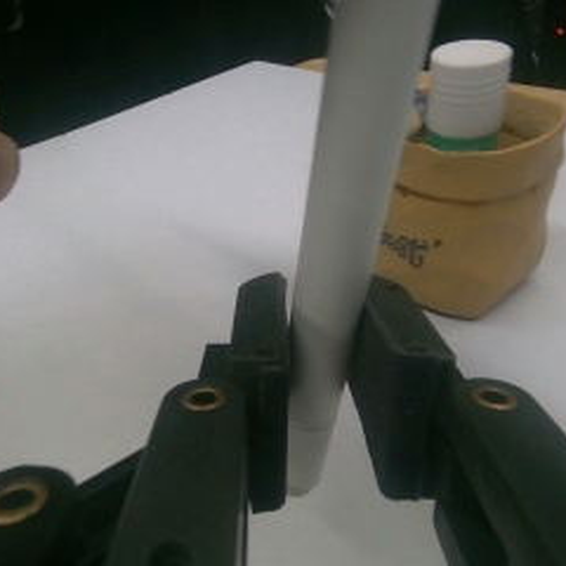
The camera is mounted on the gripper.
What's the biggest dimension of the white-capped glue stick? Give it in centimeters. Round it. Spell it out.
Four centimetres
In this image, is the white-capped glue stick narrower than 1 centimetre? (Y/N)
N
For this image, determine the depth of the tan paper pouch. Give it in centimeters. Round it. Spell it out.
Nineteen centimetres
